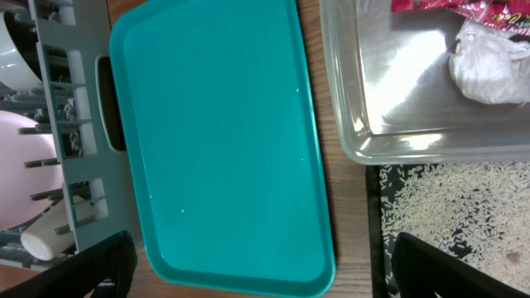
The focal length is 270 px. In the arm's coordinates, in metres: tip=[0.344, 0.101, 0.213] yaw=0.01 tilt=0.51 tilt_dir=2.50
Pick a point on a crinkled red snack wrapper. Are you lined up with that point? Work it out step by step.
Crinkled red snack wrapper: pixel (505, 16)
Where the gripper would land: (345, 158)
Error right in the picture ≈ 0.112 m
Error up in the picture ≈ 0.119 m
Picture right, in the arm's axes = (cos(yaw), sin(yaw)) = (cos(0.01), sin(0.01)) = (1.000, 0.010)
Picture up, in the arm's axes = (-sin(yaw), cos(yaw)) = (-0.010, 1.000)
Move = error right × picture right + error up × picture up = 0.112 × (1.000, 0.010) + 0.119 × (-0.010, 1.000) = (0.111, 0.120) m
Target = tip + move = (0.344, 0.101) + (0.111, 0.120) = (0.455, 0.221) m
Distance to move = √(0.111² + 0.120²) = 0.163 m
Lined up (within 0.02 m)? 0.163 ≥ 0.02, so no
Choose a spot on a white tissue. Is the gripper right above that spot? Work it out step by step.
White tissue: pixel (490, 59)
Where the gripper would land: (345, 158)
Error right in the picture ≈ 0.108 m
Error up in the picture ≈ 0.090 m
Picture right, in the arm's axes = (cos(yaw), sin(yaw)) = (cos(0.01), sin(0.01)) = (1.000, 0.010)
Picture up, in the arm's axes = (-sin(yaw), cos(yaw)) = (-0.010, 1.000)
Move = error right × picture right + error up × picture up = 0.108 × (1.000, 0.010) + 0.090 × (-0.010, 1.000) = (0.107, 0.091) m
Target = tip + move = (0.344, 0.101) + (0.107, 0.091) = (0.451, 0.192) m
Distance to move = √(0.107² + 0.091²) = 0.140 m
Lined up (within 0.02 m)? 0.140 ≥ 0.02, so no
